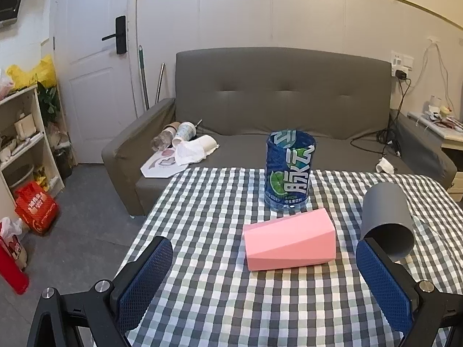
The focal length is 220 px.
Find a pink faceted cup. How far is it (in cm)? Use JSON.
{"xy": [290, 241], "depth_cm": 22.1}
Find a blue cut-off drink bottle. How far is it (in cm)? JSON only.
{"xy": [290, 170], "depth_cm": 29.0}
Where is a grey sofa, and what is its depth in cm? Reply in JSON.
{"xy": [272, 115], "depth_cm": 109.1}
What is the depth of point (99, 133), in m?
1.329
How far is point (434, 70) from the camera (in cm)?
99.6
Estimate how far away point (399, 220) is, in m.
0.217
